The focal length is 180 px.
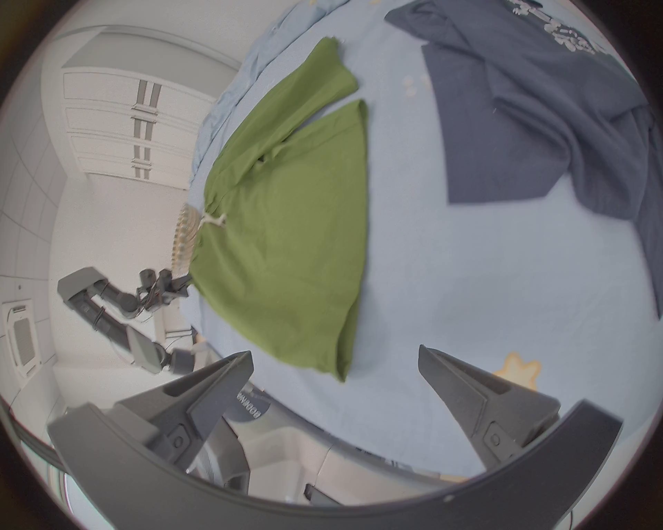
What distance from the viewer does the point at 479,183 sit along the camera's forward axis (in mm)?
84

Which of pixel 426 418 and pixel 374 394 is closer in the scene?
pixel 426 418

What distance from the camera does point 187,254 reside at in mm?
473

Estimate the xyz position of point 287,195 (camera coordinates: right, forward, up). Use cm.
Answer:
(-5.0, 19.9, 8.2)

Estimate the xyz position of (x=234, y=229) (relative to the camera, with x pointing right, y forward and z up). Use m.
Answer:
(-0.152, 0.260, 0.058)

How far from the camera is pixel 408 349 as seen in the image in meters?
0.110

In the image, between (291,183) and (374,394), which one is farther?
(291,183)

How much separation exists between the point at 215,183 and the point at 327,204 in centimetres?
26.5

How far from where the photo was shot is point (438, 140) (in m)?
0.101

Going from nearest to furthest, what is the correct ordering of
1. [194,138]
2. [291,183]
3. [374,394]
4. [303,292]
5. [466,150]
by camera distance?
[466,150], [374,394], [303,292], [291,183], [194,138]

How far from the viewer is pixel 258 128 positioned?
0.723 ft

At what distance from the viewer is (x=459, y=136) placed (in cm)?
9.0

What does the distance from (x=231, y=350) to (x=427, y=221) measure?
0.385m

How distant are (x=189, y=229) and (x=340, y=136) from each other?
0.546 metres

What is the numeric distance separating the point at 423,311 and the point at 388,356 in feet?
0.142

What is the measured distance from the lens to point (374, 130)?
13.5cm

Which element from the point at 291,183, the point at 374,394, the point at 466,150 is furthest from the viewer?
the point at 291,183

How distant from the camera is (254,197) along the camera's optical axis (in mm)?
249

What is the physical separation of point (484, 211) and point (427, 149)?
61 millimetres

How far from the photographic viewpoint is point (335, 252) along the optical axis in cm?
15.3

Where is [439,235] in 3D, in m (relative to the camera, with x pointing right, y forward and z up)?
(0.070, 0.103, 0.019)

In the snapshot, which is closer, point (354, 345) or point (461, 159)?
point (461, 159)

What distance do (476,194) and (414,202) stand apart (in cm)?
4.2
